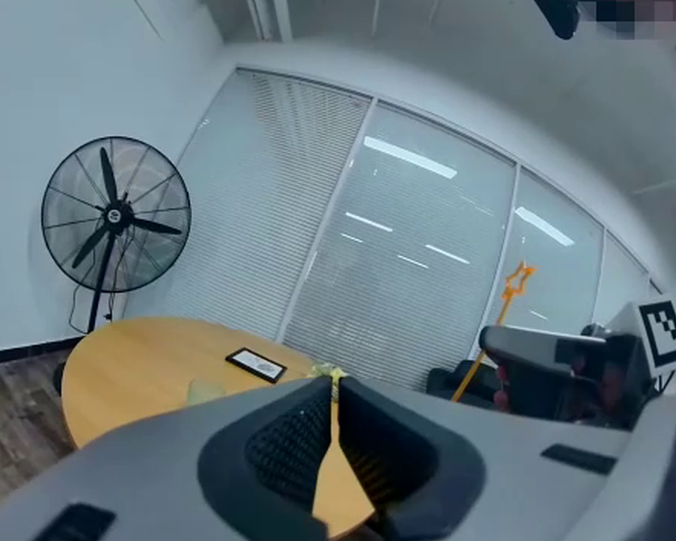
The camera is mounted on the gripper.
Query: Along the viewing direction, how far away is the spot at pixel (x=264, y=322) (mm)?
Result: 1242 mm
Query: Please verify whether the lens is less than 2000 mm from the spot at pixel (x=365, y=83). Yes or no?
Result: yes
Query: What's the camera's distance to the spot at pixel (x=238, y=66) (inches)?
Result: 51.7 in
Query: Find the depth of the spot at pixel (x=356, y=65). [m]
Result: 1.342 m
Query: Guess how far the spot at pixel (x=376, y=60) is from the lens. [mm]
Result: 1348 mm
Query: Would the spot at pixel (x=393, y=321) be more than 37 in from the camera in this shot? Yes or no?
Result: yes
